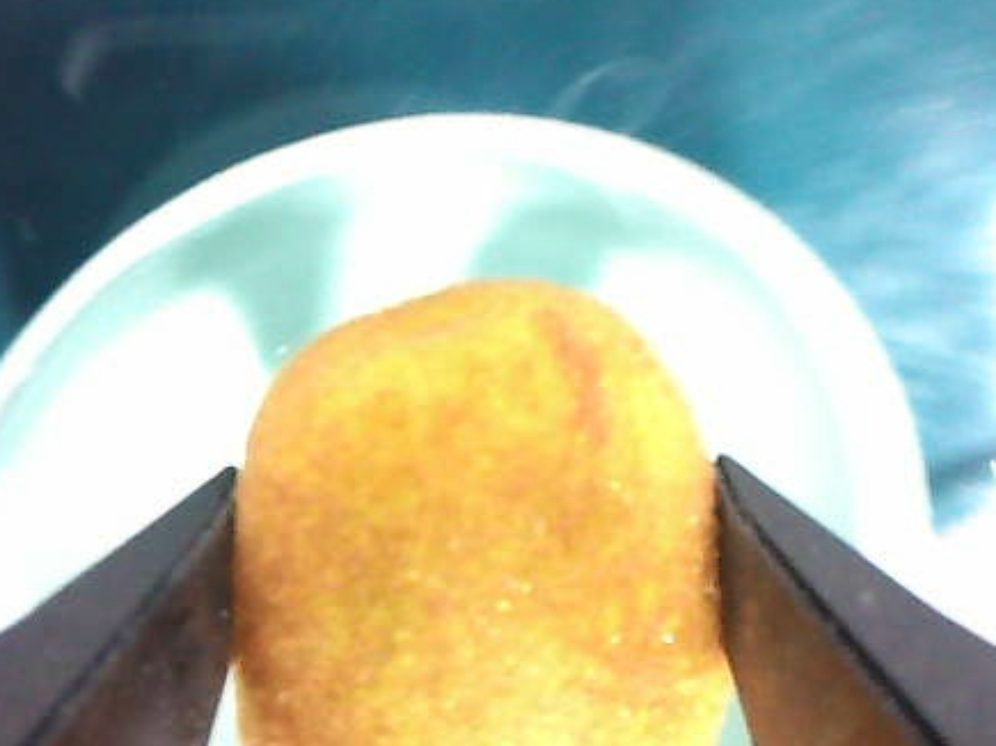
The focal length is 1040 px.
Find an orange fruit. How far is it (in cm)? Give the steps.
Pixel: (477, 566)
Edges: (236, 535), (713, 535)
Size in the image = 713 − 236 = 477 px
Physical size ≈ 4.9 cm
Depth = focal length × physical size ÷ size in the image = 1040 × 4.9 ÷ 477 = 10.7 cm
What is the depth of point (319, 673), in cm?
10.1
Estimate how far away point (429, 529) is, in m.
0.10
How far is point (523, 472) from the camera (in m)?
0.10
